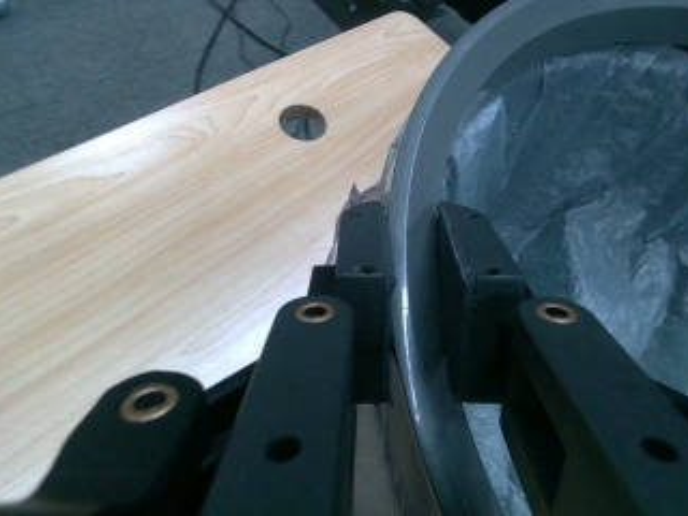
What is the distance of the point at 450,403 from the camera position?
8.7cm

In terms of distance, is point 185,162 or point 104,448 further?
point 185,162

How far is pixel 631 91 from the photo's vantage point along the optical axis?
18.7cm

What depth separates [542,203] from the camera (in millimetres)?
221

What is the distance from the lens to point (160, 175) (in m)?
0.428

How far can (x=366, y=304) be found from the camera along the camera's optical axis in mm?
84

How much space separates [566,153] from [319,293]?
0.547ft

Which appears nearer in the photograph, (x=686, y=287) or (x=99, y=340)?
(x=686, y=287)

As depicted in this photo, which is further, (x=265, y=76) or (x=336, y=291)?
(x=265, y=76)

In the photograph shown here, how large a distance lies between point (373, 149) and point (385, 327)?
16.61 inches

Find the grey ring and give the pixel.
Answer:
(411, 231)

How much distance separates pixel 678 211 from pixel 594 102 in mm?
77

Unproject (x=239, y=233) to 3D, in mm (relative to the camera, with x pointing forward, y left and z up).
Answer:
(415, 90, 22)

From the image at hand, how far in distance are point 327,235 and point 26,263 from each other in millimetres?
233

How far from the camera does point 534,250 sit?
0.226 meters

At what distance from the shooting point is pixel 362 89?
1.732ft

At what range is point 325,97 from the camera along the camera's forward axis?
511 mm

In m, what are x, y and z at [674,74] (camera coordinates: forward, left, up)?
(0.181, -0.137, 0.076)
